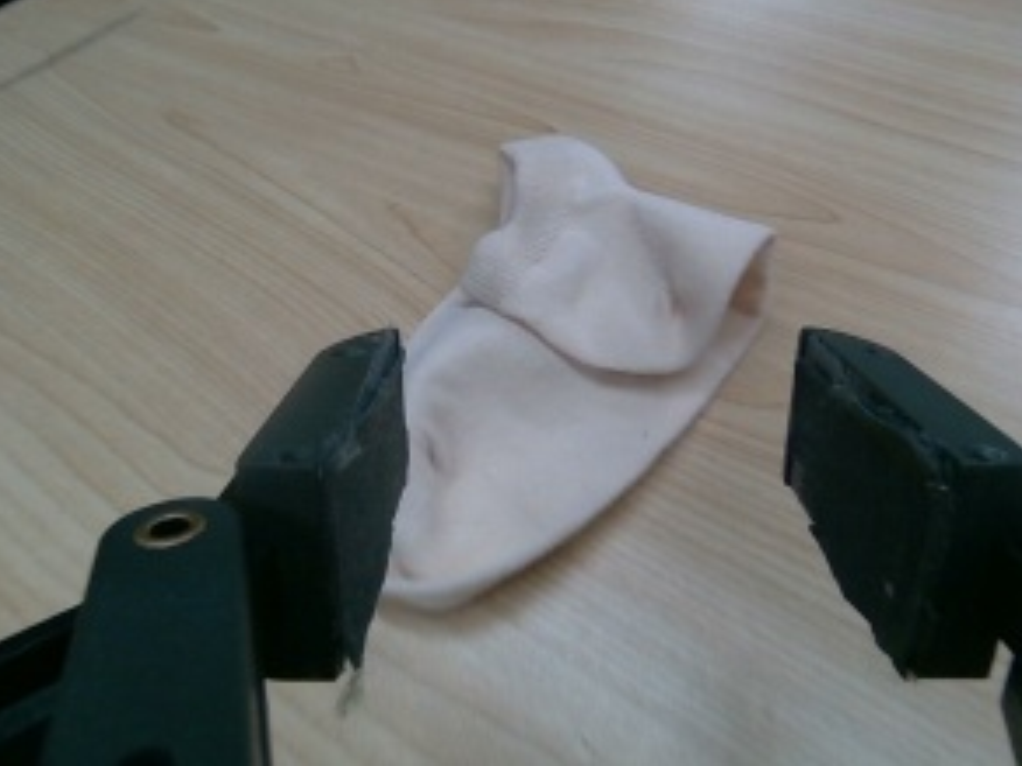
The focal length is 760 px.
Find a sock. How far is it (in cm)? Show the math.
Pixel: (572, 355)
Opposite edges: (450, 606), (651, 198)
Size in pixels = sqrt((651 - 450)**2 + (606 - 198)**2) = 455 px
Actual size ~ 11.1 cm
Depth = focal length * actual size / size in pixels = 760 * 11.1 / 455 = 18.5 cm
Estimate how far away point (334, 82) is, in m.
0.295
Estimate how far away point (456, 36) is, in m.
0.307
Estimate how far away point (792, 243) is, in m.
0.214
